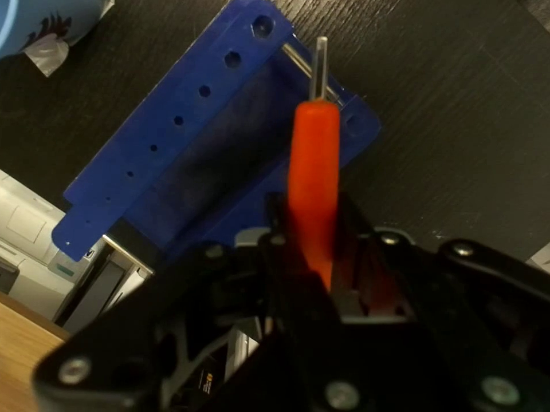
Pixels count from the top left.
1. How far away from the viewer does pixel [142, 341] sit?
8.8 cm.
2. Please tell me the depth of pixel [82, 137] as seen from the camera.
30.9 cm.
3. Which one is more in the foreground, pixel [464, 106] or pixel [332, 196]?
Pixel [332, 196].
